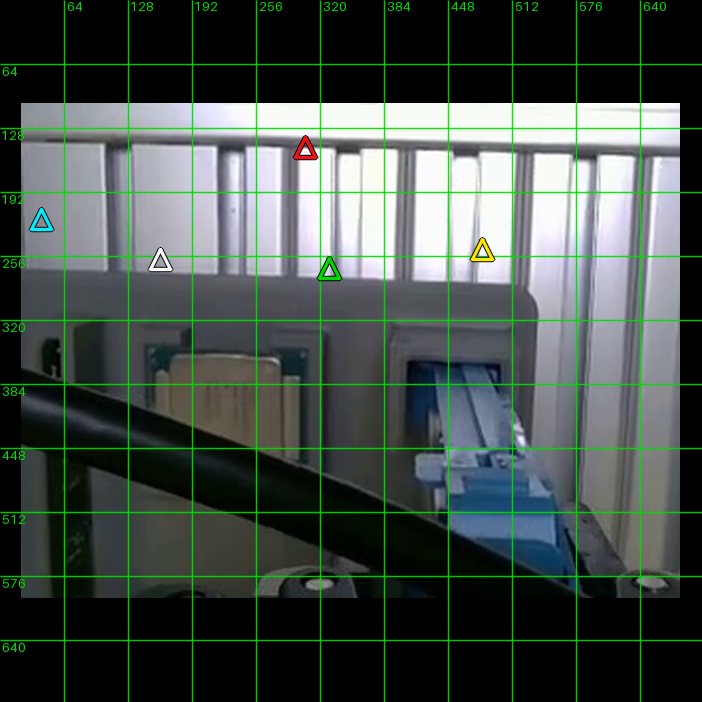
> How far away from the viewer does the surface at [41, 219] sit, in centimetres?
27.9
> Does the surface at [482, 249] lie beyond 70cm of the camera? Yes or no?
no
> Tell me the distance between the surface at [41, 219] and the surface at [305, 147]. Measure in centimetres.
9.6
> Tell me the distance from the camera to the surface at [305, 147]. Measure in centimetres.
26.7
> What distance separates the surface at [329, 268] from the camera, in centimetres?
27.0
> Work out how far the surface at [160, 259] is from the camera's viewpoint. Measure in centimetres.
27.6
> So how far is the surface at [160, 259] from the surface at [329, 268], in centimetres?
5.9
